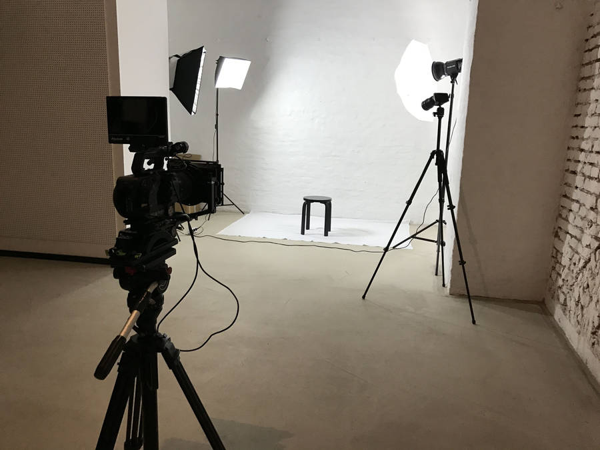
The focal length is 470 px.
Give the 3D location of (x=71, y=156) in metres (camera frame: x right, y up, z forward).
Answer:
(-1.65, 0.49, 3.38)

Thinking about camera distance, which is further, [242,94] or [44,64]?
[242,94]

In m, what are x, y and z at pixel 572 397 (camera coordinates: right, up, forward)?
(1.15, -0.73, 1.98)

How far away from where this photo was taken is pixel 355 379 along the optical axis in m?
2.06

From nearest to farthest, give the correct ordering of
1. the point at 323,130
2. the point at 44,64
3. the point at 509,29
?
1. the point at 509,29
2. the point at 44,64
3. the point at 323,130

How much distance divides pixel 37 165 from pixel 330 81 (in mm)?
3152

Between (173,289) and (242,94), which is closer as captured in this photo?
(173,289)

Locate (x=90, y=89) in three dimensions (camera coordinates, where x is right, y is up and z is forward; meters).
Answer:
(-1.46, 0.94, 3.26)

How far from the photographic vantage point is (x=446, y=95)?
2.79 meters

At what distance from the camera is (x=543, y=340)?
2.49 meters

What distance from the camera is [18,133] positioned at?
342cm

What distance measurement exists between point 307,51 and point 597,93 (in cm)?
347

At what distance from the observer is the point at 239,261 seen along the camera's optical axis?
12.1ft

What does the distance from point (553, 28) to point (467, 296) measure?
1686 millimetres

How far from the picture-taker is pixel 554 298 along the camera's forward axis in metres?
2.80

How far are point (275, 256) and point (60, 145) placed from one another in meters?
1.80

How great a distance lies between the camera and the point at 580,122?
2.63 metres

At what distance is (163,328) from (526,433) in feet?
5.77

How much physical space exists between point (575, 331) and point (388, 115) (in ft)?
11.0

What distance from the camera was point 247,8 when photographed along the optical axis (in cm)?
532

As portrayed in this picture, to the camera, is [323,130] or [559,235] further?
[323,130]

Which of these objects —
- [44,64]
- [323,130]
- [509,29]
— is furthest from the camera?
[323,130]

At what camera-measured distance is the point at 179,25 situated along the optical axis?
549cm
